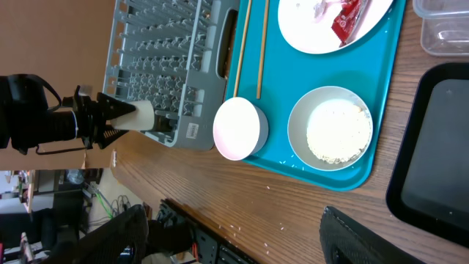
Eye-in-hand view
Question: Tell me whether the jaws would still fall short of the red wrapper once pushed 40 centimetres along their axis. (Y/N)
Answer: N

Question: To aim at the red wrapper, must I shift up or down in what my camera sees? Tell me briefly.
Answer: Up, in its own frame.

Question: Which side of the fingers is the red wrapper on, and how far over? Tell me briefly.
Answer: 16.2 centimetres right, roughly.

